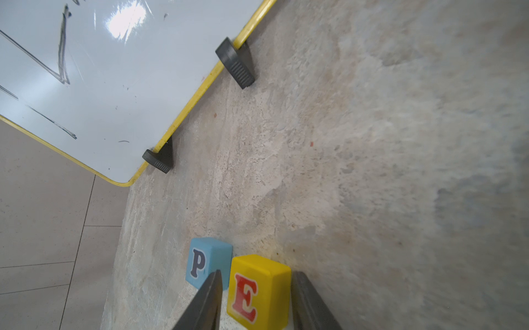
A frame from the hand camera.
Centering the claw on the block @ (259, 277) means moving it 0.1 centimeters to the right and 0.7 centimeters up.
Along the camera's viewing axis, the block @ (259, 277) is 8.9 centimeters out.
